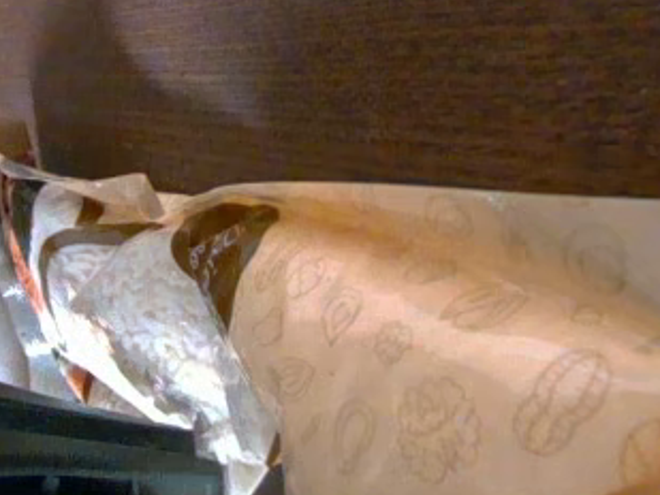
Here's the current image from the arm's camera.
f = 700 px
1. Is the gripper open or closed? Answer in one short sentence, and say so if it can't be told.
It can't be told from this photo, because only a dark part shows at the lower left edge.
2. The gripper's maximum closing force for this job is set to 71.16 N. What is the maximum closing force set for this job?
71.16 N
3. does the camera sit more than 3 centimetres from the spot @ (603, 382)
yes
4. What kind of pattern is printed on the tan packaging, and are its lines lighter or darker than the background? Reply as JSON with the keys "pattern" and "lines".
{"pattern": "outline drawings of nuts", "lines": "darker"}
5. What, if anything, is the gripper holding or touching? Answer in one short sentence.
The dark part at the lower left edge overlaps the shiny clear and silvery packaging in view, but it isn't clear whether it is touching or holding it.
